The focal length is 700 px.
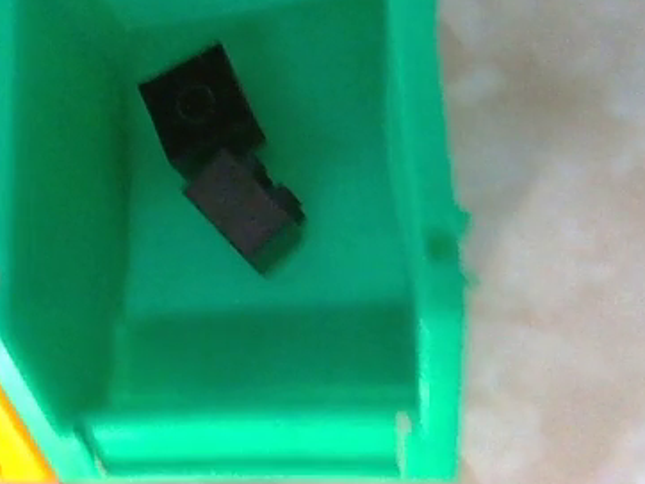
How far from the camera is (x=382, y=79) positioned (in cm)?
25.3

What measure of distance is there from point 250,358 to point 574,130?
0.130m

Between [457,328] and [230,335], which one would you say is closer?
[457,328]

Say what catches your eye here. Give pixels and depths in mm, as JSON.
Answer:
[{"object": "containers", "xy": [432, 241], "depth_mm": 160}]

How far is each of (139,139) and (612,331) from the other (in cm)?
17.4

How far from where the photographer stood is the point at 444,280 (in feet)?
0.520

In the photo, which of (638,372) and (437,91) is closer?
(437,91)

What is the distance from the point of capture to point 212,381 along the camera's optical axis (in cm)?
23.5

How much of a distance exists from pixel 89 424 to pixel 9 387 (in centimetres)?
2.6

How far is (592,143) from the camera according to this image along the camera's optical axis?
0.241 metres

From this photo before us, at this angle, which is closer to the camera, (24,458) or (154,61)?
(24,458)

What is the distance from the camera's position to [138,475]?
0.199 metres

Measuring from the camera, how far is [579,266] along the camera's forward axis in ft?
0.761

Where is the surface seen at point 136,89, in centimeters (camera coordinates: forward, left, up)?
(26.4, 7.0, 5.7)

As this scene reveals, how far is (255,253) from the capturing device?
0.214 meters

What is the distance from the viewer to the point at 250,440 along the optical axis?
19.2 centimetres

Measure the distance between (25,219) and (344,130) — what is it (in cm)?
11.5

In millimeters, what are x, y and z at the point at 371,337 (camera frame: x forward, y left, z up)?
(233, -16, -32)
